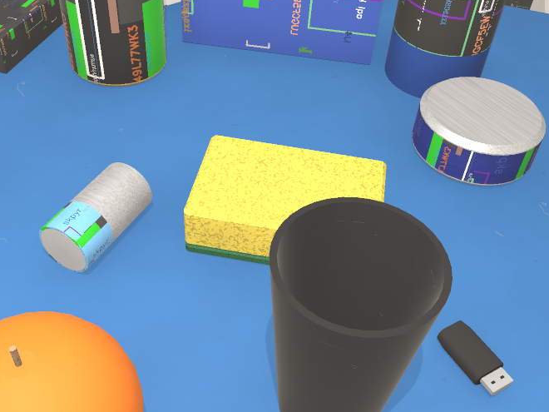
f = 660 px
Comparing the plug near <474, 357> with the can near <477, 131>, the nearer to the camera is the plug.
Between the cup near <351, 288> and the plug near <474, 357>, the distance is 0.083 meters.
In this photo, of the battery near <96, 217> and the cup near <351, 288>, the more distant one is the battery.
